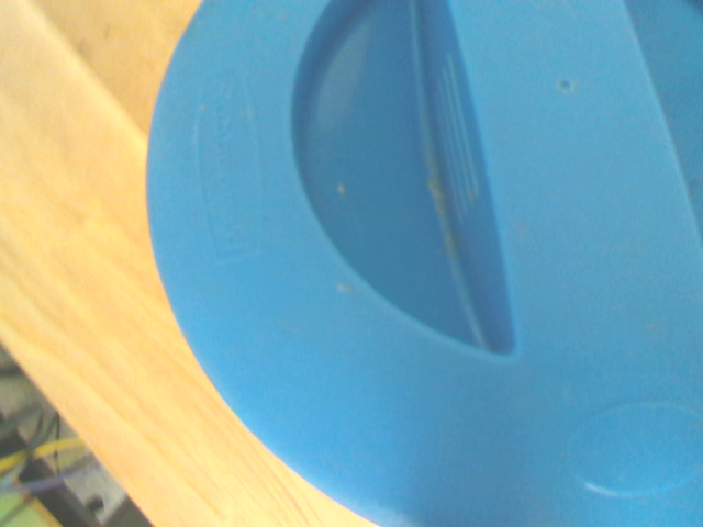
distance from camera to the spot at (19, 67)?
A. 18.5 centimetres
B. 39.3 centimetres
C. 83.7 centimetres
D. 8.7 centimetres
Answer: B. 39.3 centimetres
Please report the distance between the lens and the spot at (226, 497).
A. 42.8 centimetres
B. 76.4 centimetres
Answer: A. 42.8 centimetres
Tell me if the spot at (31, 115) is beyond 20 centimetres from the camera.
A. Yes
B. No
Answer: A. Yes
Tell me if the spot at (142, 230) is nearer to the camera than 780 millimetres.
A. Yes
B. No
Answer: A. Yes
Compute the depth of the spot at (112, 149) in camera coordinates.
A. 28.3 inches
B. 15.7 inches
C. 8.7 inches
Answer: B. 15.7 inches
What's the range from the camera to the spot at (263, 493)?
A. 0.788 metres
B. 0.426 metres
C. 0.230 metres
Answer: B. 0.426 metres
